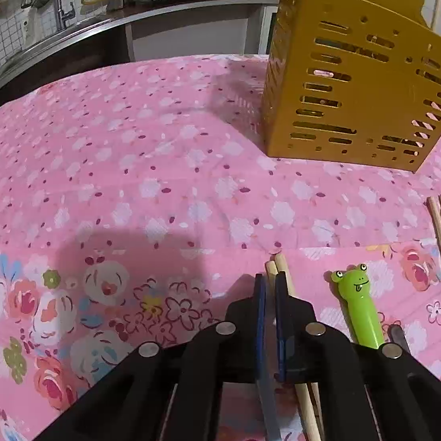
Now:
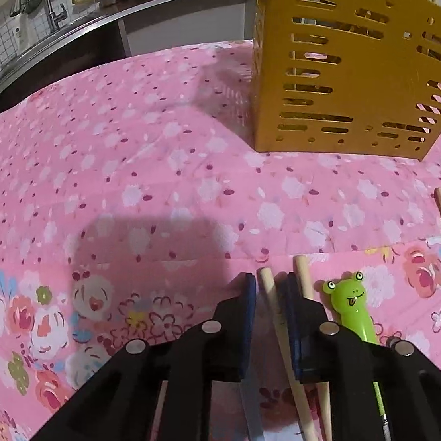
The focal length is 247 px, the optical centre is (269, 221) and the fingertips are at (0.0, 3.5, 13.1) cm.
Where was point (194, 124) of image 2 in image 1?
[210, 128]
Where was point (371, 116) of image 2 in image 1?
[372, 130]
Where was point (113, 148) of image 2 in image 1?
[130, 143]
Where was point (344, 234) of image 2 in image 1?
[348, 232]
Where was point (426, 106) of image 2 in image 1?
[419, 122]
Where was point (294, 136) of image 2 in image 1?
[304, 144]
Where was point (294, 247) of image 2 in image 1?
[304, 242]
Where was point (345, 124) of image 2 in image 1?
[349, 135]
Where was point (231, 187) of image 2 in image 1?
[247, 186]
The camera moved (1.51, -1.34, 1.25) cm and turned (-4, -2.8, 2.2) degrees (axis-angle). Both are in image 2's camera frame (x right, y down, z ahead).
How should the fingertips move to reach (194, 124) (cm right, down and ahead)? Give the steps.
Same point in image 1: (210, 128)
Lens distortion: too large to triangulate
Estimated depth: about 17.5 cm
Right of the camera: about -5.8 cm
Down from the camera: about -7.5 cm
From the fingertips = (right, down, depth) - fingertips = (-5.8, -7.5, 17.5) - (0.0, 3.5, 13.1) = (-5.8, -11.0, 4.4) cm
Would closing now pinch that exact spot? no
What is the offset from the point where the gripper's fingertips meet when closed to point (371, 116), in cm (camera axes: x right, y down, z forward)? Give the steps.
Same point in image 1: (372, 130)
Lens distortion: large, but it mostly cancels out here
Without the rotation = (372, 130) rotated by (4, 2.8, -2.2) degrees = (386, 103)
Disparity in x = 386 - 371 = 15 px
Pixels from centre = 386 - 269 = 117 px
Depth = (focal length * move right - pixels from centre * move ahead) / disparity = (247 * 1.51 - 117 * 1.25) / 15 = (372.97 - 146.25) / 15 = 226.72 / 15 = 15.1 cm
Right of the camera: about 7.2 cm
Down from the camera: about -7.3 cm
From the fingertips = (right, down, depth) - fingertips = (7.2, -7.3, 15.1) - (0.0, 3.5, 13.1) = (7.2, -10.8, 2.0) cm
Would closing now pinch that exact spot? no
